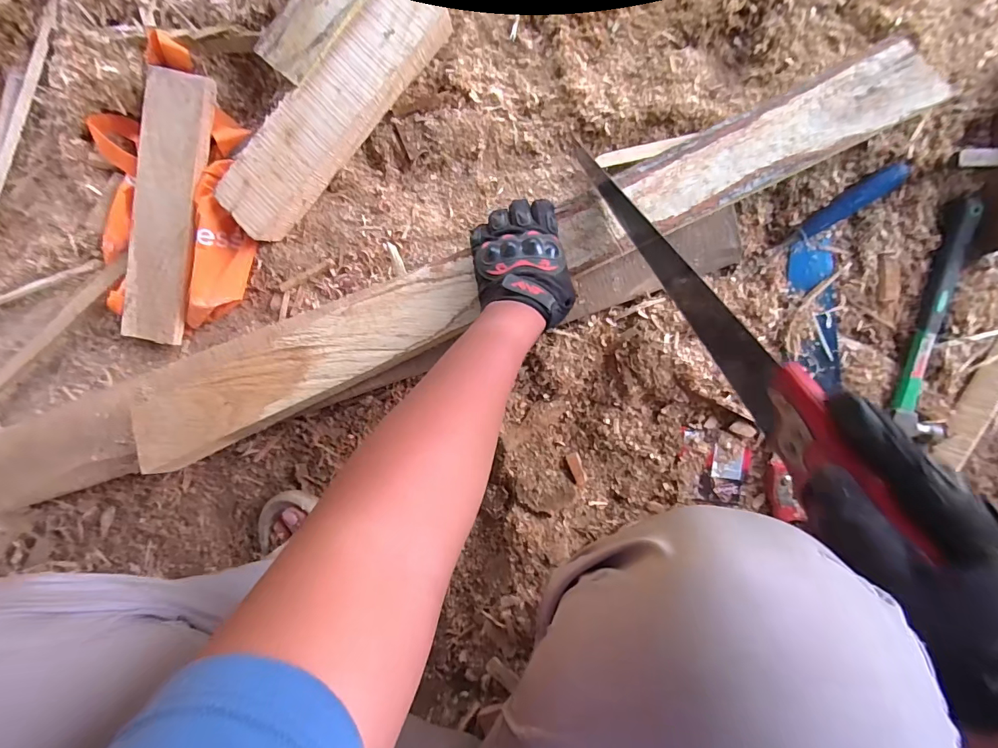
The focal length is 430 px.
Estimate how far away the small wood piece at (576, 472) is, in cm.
56.5
